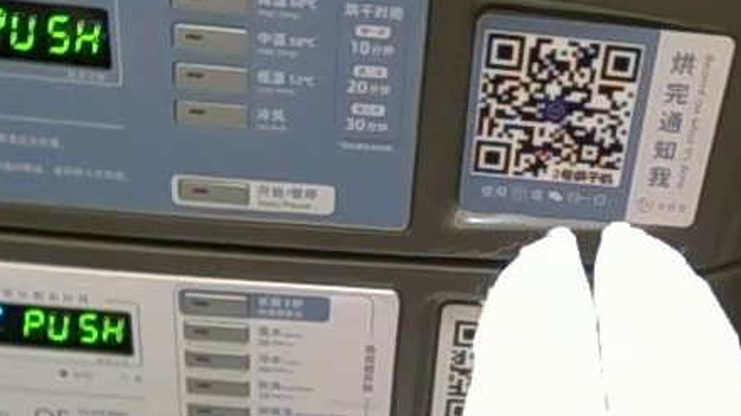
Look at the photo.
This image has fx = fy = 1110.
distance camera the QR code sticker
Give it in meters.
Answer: 0.437 m
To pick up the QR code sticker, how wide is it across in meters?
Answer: 0.099 m
